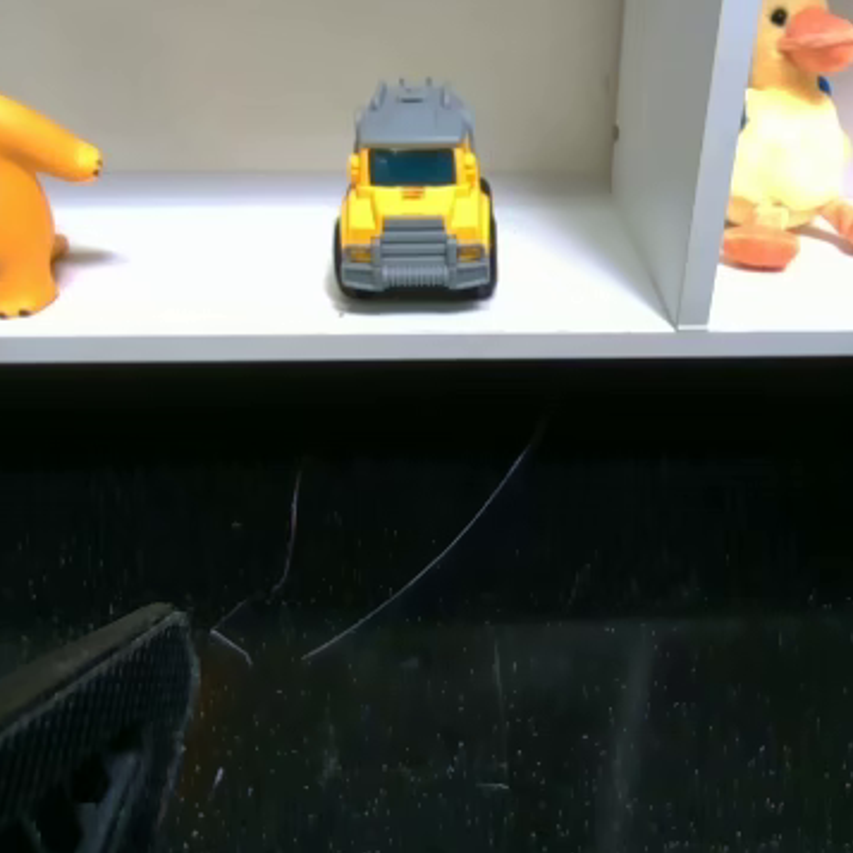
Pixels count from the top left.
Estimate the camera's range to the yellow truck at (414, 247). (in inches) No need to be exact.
11 inches
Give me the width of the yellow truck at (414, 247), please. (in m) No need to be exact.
0.05 meters
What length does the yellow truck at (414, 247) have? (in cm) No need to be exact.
8 centimeters
